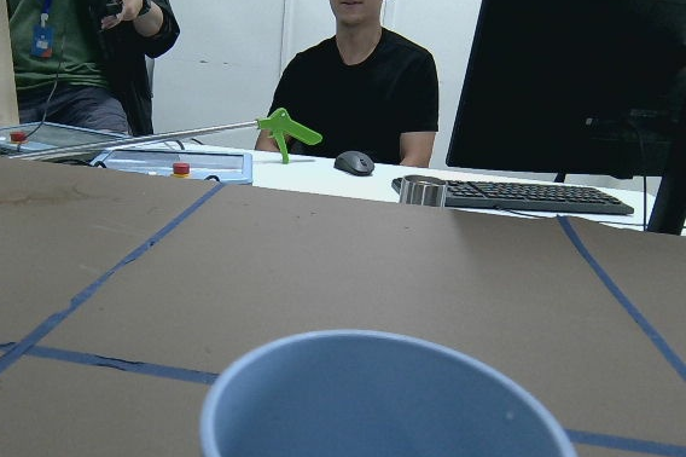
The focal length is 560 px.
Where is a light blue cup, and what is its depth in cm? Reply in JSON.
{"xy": [352, 440], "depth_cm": 15.8}
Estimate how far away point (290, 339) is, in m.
0.15
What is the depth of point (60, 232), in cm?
49.6
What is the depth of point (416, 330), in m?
0.38
